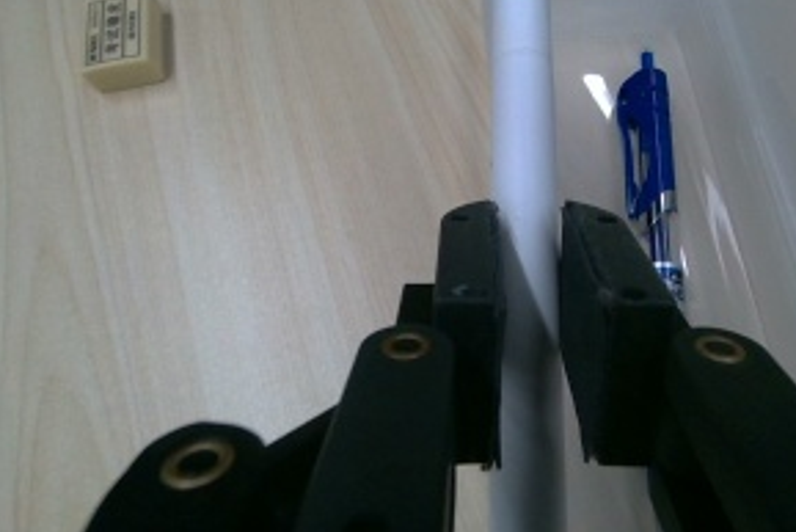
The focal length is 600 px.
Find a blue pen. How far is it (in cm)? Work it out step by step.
Location: (645, 103)
Edge pixels: (625, 179), (672, 175)
Apparent span = √((672 − 625)² + (179 − 175)²) = 47 px
Physical span ≈ 1.3 cm
Distance = focal length × physical span / apparent span = 600 × 1.3 / 47 = 16.6 cm
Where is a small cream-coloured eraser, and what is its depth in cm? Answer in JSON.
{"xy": [125, 53], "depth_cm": 19.4}
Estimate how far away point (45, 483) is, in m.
0.153
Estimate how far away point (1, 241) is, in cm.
18.1
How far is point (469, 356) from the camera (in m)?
0.069
